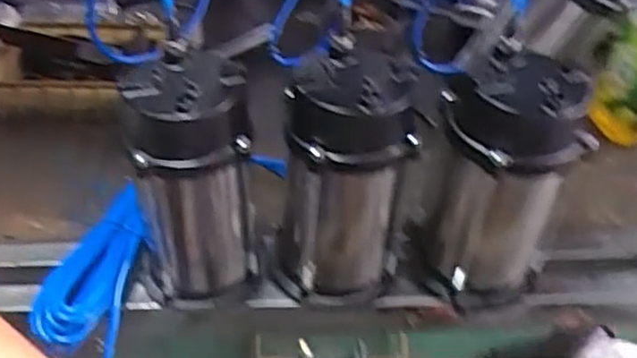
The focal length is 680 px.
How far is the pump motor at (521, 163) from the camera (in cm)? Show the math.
Edges: (528, 50), (494, 305)
True span ≈ 26.1 cm
Span in pixels = √((528 − 494)² + (305 − 50)²) = 257 px
Depth = focal length × true span ÷ span in pixels = 680 × 26.1 ÷ 257 = 69.1 cm
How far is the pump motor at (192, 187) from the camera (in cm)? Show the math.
Edges: (176, 43), (209, 299)
True span ≈ 26.3 cm
Span in pixels = √((209 − 176)² + (299 − 43)²) = 258 px
Depth = focal length × true span ÷ span in pixels = 680 × 26.3 ÷ 258 = 69.3 cm
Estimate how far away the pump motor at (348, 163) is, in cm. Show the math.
Edges: (359, 56), (343, 304)
True span ≈ 25.3 cm
Span in pixels = √((359 − 343)² + (304 − 56)²) = 249 px
Depth = focal length × true span ÷ span in pixels = 680 × 25.3 ÷ 249 = 69.1 cm
